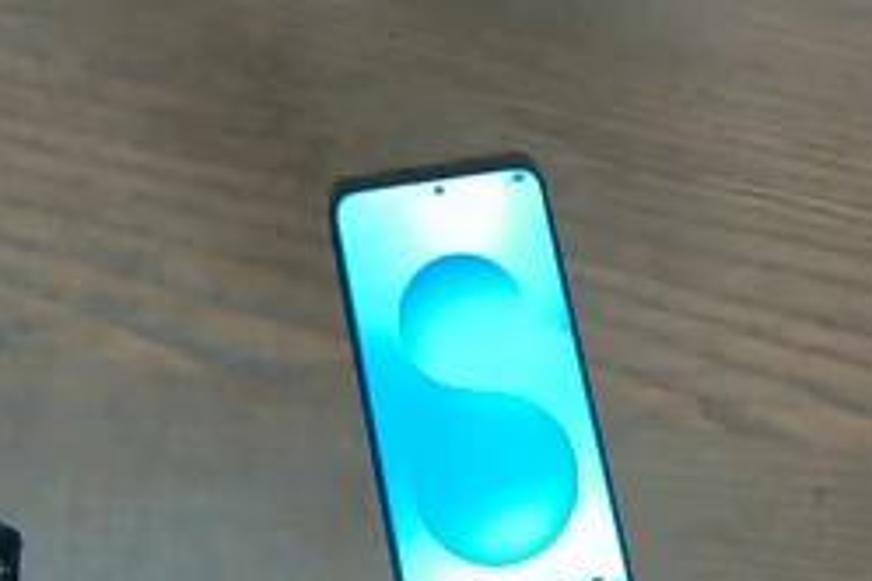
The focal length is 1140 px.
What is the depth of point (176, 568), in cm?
34.8
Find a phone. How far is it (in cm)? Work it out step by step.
Pixel: (506, 526)
Opposite edges: (370, 431), (590, 390)
Apparent size = √((590 − 370)² + (431 − 390)²) = 224 px
Physical size ≈ 7.5 cm
Distance = focal length × physical size ÷ apparent size = 1140 × 7.5 ÷ 224 = 38.2 cm
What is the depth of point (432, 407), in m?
0.37
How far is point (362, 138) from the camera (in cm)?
39.9
